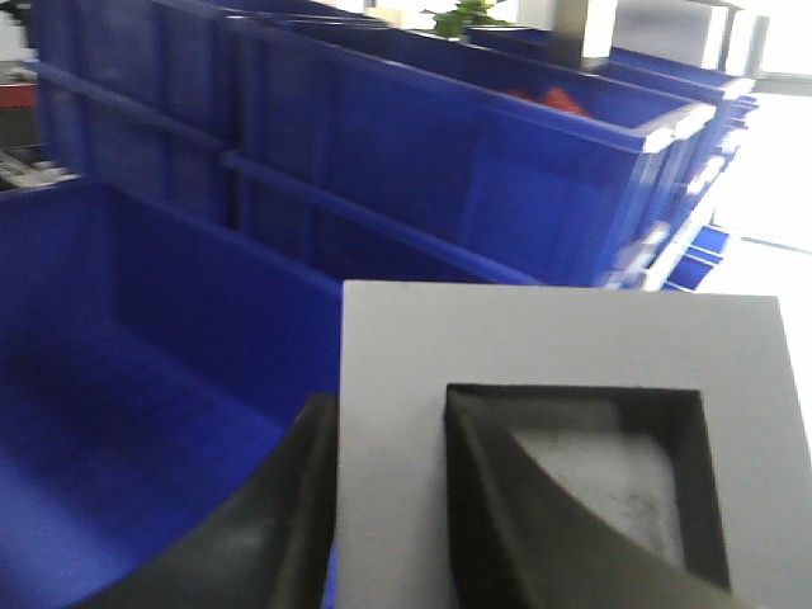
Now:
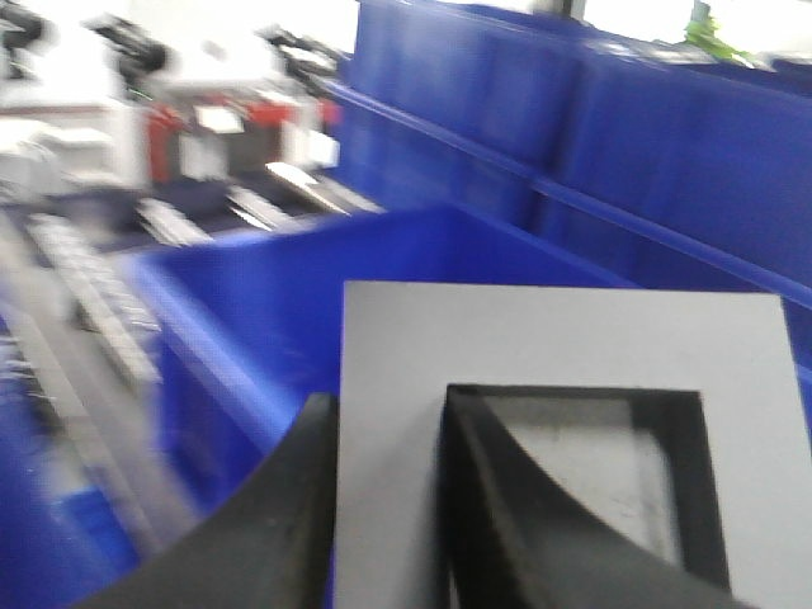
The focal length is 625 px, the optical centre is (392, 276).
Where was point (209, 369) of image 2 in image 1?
out of view
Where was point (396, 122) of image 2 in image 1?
[92, 97]
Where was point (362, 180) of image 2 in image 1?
[77, 160]
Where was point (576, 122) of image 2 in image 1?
[242, 91]
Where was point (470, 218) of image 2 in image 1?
[111, 195]
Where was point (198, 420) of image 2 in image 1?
out of view
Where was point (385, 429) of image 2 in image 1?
moved
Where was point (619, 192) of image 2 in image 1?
[287, 160]
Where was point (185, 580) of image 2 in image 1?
on the gripper
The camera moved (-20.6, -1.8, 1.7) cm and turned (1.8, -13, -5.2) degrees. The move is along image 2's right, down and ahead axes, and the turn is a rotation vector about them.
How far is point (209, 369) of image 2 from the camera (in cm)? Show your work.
Match in image 1: out of view, so can't triangulate
Estimated depth ≈ 39.1 cm
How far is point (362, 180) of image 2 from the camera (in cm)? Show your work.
Match in image 1: (77, 160)
Lens distortion: small
Without the rotation = (77, 160) rotated by (-1.8, 13, 5.2) degrees = (250, 169)
Disparity in x = 250 - 362 = -112 px
Pixels from centre = 250 - 392 = -142 px
Depth = (focal length × move right - pixels from centre × move ahead) / disparity = (625 × (-20.6) - (-142) × 1.7) / (-112) = (-12875 - (-241.4)) / (-112) = -12633.6 / (-112) = 112.8 cm
